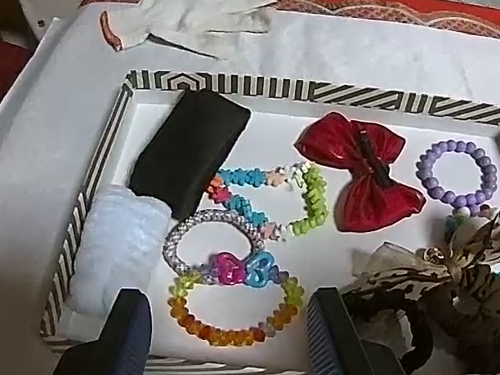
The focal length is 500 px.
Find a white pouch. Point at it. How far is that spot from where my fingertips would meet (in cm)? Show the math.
Where the fingertips would meet: at (231, 304), depth ~ 13.1 cm
White pouch: at (121, 243), depth ~ 29.2 cm
Forward = object depth - fingertip depth = 29.2 - 13.1 = 16.1 cm
Right of the fingertips ~ -6.6 cm
Down from the fingertips ~ 0.7 cm
Distance = sqrt(forward**2 + right**2 + down**2) = sqrt(16.1**2 + (-6.6)**2 + 0.7**2) = 17.4 cm
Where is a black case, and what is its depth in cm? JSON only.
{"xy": [192, 153], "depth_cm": 34.6}
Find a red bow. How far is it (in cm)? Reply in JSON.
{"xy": [359, 171], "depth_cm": 36.2}
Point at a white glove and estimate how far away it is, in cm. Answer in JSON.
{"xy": [203, 15], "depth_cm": 49.7}
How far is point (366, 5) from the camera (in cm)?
53.7
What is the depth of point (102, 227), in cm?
29.2
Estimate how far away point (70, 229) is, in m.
0.295
